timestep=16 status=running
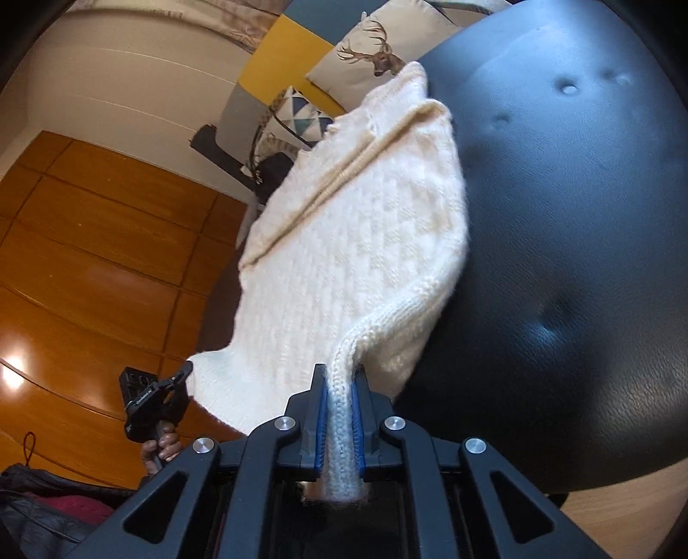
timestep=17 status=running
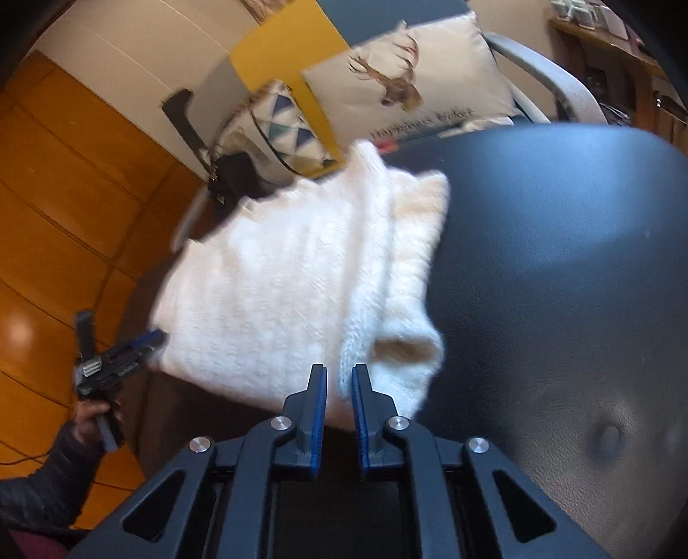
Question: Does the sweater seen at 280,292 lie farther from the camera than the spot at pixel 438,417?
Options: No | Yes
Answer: Yes

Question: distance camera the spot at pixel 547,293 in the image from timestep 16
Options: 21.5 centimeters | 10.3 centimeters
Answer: 10.3 centimeters

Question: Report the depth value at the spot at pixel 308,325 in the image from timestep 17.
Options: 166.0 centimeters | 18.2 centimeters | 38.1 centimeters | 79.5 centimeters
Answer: 18.2 centimeters

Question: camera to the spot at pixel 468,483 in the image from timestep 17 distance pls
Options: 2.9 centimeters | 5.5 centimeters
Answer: 5.5 centimeters

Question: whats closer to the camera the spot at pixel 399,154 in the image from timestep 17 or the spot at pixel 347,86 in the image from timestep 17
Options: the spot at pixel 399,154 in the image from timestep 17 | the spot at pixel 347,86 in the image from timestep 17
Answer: the spot at pixel 399,154 in the image from timestep 17

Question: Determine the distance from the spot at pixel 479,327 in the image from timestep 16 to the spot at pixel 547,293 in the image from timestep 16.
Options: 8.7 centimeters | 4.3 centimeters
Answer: 4.3 centimeters

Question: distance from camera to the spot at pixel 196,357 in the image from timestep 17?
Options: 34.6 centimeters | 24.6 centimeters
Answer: 24.6 centimeters

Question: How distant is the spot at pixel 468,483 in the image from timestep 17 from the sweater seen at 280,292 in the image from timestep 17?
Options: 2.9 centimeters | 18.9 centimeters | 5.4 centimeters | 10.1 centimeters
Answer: 18.9 centimeters

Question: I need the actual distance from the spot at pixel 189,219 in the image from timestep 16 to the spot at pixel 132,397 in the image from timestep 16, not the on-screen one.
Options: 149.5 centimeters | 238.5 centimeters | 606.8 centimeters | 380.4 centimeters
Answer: 149.5 centimeters

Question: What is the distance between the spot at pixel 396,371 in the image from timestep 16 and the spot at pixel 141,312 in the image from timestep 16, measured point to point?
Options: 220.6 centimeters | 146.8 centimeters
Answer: 146.8 centimeters

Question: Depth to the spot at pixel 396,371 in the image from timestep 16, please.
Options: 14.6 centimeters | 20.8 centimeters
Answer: 14.6 centimeters

